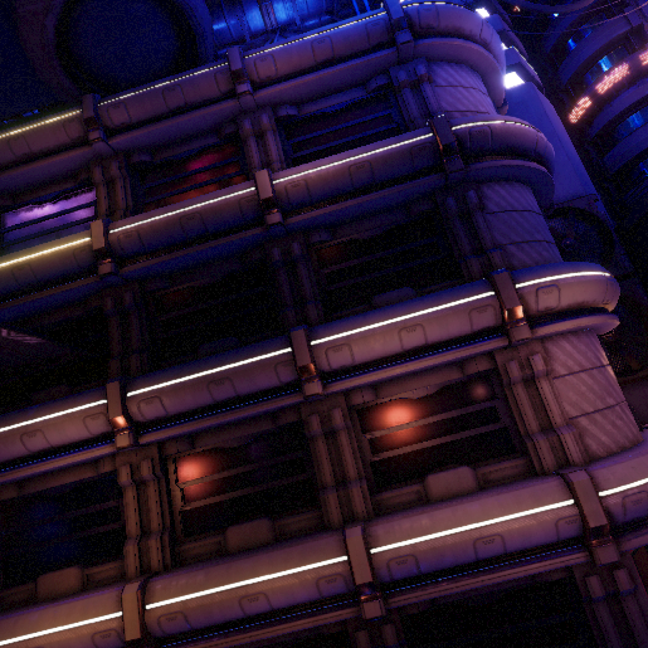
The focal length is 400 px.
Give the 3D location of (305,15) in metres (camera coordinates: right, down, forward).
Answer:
(-1.06, -18.41, 24.24)

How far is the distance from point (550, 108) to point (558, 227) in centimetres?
849

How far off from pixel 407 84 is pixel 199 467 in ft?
41.3

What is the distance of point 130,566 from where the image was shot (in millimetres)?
9818

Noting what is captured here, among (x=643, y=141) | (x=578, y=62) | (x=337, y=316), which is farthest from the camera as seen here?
(x=578, y=62)

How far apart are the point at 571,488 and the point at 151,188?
14258mm

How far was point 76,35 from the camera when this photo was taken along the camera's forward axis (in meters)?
13.0

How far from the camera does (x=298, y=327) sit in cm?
991

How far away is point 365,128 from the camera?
12.6 meters

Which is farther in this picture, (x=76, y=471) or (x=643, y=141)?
(x=643, y=141)

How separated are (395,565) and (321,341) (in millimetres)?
5059

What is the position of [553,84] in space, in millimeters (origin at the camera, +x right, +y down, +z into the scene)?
(16560, -17214, 28347)

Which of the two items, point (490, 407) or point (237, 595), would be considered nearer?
point (237, 595)

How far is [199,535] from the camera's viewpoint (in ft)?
33.5

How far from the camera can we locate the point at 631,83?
24056mm

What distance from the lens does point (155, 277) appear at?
39.9 feet

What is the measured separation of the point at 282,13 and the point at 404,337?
2360 centimetres

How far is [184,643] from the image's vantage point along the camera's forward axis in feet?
29.2

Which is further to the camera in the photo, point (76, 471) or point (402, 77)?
point (402, 77)

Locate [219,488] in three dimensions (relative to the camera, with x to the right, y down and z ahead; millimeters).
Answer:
(-2668, 4263, 10516)

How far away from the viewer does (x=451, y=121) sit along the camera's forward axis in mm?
10843

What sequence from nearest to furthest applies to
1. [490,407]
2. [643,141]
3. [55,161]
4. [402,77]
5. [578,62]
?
[490,407] < [402,77] < [55,161] < [643,141] < [578,62]

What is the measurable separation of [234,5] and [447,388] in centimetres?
2446
